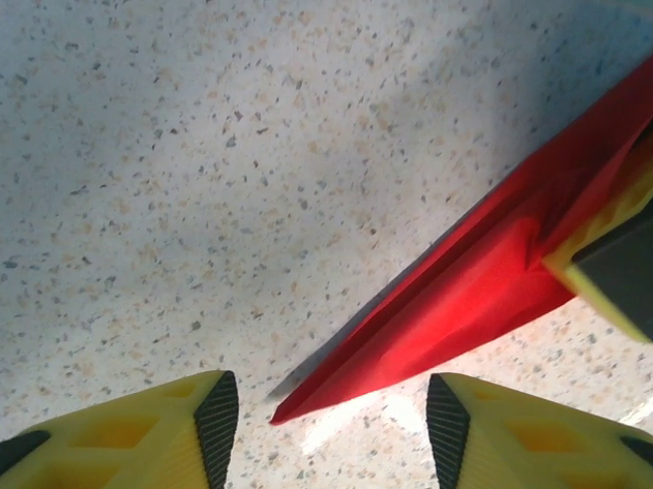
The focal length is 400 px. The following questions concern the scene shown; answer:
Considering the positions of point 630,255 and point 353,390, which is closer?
point 630,255

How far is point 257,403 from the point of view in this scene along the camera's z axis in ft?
0.525

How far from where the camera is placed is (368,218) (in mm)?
150

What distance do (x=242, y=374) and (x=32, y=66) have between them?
5.39 inches

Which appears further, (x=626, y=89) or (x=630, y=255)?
(x=626, y=89)

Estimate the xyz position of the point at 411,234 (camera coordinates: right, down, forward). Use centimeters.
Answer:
(3.2, -0.4, 15.0)

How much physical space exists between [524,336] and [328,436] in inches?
3.42

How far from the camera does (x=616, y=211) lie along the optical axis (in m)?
0.109

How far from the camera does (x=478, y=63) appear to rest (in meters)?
0.142

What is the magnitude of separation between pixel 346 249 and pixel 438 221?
0.036m

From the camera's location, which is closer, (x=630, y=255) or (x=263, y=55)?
(x=630, y=255)

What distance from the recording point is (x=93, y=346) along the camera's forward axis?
15.7 centimetres

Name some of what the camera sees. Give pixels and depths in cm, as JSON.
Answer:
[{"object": "paper", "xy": [481, 280], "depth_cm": 14.4}]

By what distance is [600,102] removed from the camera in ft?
0.466

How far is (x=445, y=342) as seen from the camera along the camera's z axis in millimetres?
147

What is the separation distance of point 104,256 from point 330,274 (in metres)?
0.086

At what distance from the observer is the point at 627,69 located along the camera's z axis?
0.465 ft

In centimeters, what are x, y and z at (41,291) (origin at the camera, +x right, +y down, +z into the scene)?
(-11.0, 1.8, 15.4)
